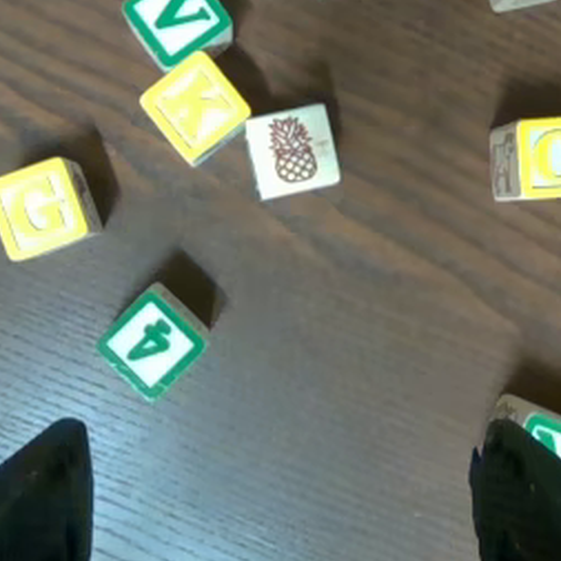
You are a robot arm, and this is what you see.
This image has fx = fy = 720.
> In the picture, is moving to the yellow cube at (196, 107) from the centre a move towards or away from the left edge?
towards
> Reading the scene left to right like a line of text, which comes first, the yellow cube at (196, 107) or the block at (38, 196)?
the block
> Which has fewer pixel columns between it and the image's right edge: the pineapple drawing at (289, 136) or the block at (38, 196)?
the pineapple drawing
